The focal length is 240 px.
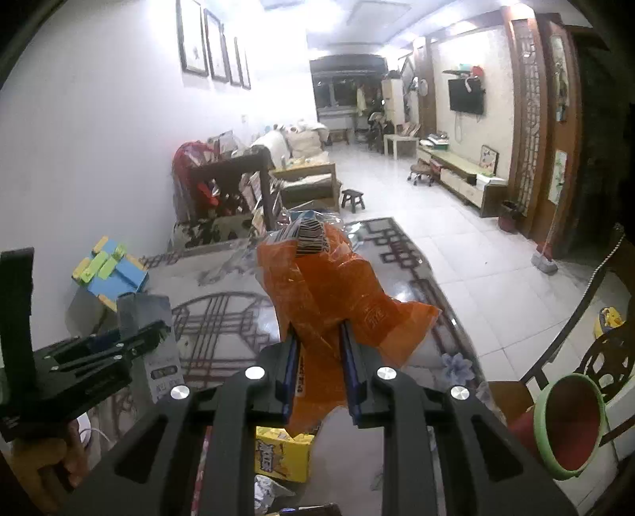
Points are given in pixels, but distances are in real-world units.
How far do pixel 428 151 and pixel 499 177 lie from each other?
51.32 inches

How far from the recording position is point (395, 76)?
3727mm

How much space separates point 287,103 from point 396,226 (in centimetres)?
351.2

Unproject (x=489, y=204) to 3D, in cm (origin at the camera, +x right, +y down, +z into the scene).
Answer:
(185.2, -67.9, 208.6)

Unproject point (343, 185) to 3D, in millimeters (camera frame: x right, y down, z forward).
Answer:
(355, -1121, 3193)

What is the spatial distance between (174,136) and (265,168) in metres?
0.61

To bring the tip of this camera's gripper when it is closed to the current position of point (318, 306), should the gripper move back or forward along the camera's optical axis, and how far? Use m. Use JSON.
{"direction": "back", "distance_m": 0.019}

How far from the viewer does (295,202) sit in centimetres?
224.8

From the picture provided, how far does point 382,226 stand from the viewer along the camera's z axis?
0.66 meters

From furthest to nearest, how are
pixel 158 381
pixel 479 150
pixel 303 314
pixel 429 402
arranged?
1. pixel 479 150
2. pixel 158 381
3. pixel 303 314
4. pixel 429 402

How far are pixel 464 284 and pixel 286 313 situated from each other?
169.7 cm

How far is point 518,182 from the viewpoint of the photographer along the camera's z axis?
1756mm

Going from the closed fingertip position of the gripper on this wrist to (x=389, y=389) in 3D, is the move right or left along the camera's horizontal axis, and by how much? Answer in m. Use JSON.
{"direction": "right", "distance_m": 0.022}

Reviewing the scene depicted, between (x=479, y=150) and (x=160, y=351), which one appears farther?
(x=479, y=150)

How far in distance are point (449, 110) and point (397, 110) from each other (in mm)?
1643

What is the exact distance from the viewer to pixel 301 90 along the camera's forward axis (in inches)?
119.50

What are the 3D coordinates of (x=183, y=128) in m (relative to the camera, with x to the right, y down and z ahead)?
(-0.764, -0.790, 1.068)

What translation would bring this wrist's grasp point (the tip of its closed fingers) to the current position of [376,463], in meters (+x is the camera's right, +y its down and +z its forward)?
(0.072, 0.205, 0.094)

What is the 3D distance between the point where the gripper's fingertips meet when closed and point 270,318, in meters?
0.34

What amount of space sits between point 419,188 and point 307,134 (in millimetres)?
1756

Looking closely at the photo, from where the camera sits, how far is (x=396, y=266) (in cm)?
52.0

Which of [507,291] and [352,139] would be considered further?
[352,139]

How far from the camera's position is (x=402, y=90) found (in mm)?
3810

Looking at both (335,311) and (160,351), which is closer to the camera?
(335,311)

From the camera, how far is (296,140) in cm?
318.5

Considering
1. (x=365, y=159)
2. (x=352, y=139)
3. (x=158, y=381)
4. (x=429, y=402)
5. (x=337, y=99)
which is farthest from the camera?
(x=352, y=139)

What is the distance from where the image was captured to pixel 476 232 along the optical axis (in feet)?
6.42
